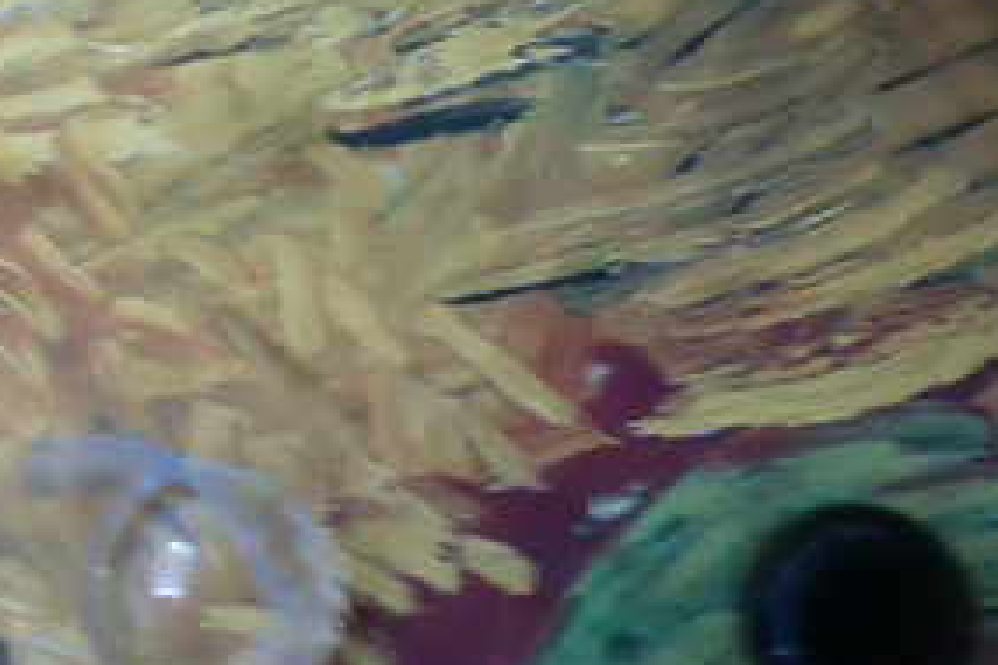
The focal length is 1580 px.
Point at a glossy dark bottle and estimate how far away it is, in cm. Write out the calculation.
Location: (859, 589)
Endpoints: (744, 616), (971, 616)
Size in the image = 971 − 744 = 227 px
Actual size ≈ 5.1 cm
Distance = focal length × actual size / size in the image = 1580 × 5.1 / 227 = 35.5 cm
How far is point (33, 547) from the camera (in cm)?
50.4
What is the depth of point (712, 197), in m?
0.468
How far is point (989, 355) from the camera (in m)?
0.451
